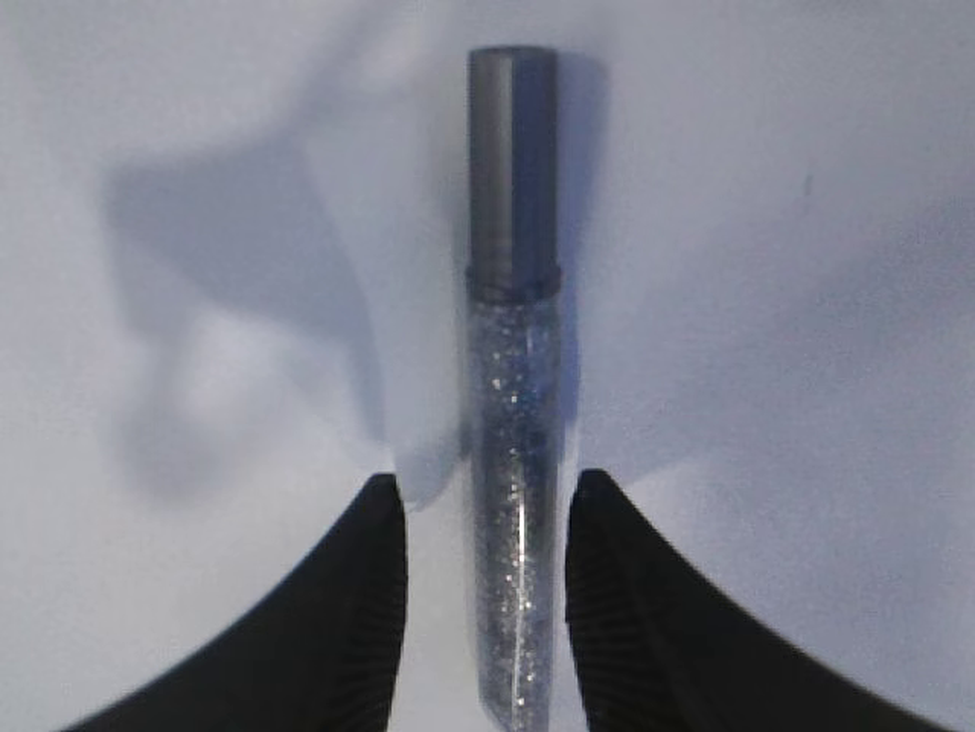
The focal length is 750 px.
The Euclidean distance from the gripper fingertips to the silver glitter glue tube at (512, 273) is 3.8 centimeters.
